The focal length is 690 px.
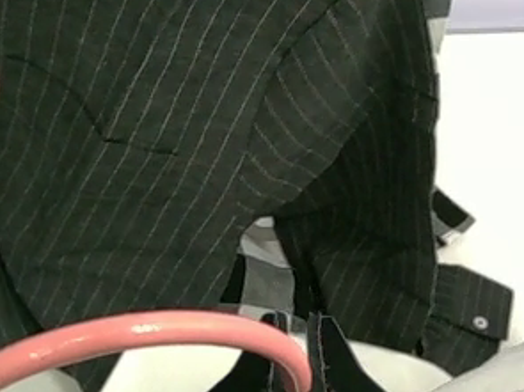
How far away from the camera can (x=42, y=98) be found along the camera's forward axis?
0.355 metres

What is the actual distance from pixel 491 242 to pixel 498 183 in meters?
0.078

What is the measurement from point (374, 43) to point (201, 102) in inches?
3.66

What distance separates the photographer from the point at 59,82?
0.345 m

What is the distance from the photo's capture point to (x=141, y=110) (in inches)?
13.14

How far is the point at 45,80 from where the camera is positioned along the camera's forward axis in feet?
1.142

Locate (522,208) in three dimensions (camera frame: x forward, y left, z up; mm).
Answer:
(660, -255, -12)

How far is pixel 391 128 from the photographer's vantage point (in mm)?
406

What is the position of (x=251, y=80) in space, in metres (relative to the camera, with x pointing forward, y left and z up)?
(0.333, 0.005, 0.054)

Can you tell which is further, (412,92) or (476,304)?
(476,304)

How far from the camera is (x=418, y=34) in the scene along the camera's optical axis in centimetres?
34.4

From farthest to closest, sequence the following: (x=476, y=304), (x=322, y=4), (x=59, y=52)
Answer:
(x=476, y=304)
(x=59, y=52)
(x=322, y=4)

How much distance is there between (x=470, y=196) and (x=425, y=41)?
1.122 ft

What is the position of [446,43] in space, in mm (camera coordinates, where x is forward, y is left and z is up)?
(797, -213, 175)

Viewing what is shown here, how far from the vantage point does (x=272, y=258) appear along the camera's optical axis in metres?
0.515

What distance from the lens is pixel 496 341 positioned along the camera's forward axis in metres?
0.553

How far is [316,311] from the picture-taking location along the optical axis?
49.9 cm

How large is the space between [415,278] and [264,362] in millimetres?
360

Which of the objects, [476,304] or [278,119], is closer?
[278,119]

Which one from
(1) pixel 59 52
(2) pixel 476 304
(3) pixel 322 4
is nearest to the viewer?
(3) pixel 322 4

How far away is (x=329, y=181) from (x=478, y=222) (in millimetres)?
225

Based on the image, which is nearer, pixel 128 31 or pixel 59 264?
pixel 128 31

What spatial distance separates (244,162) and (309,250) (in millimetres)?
165
